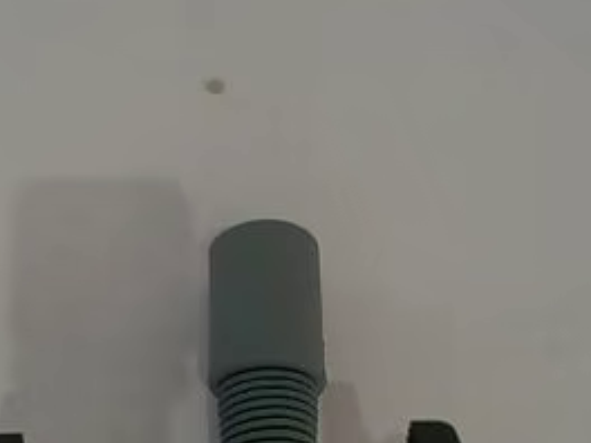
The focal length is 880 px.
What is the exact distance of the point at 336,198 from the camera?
23.2 centimetres

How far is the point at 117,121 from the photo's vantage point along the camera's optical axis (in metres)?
0.24

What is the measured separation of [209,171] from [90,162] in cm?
3.2

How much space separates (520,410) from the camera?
21.0 cm

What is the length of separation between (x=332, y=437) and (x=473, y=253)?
0.06 m

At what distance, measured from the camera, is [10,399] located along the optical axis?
0.20 metres

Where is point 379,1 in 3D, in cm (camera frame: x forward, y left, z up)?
(26.2, -2.2, 6.1)

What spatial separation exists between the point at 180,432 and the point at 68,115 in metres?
0.09

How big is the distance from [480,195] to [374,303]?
0.134ft

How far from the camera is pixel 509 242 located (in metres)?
0.23

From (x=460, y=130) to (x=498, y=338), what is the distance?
0.06 metres

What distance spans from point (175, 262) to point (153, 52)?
0.205ft

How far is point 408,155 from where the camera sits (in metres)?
0.24

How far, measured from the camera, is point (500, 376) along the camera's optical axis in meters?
0.21

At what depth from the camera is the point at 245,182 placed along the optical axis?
0.765ft

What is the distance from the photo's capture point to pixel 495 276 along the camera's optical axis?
22.5cm

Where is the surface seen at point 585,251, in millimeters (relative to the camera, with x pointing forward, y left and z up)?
(231, -71, -8)

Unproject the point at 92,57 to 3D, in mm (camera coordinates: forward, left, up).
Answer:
(246, 56, 45)
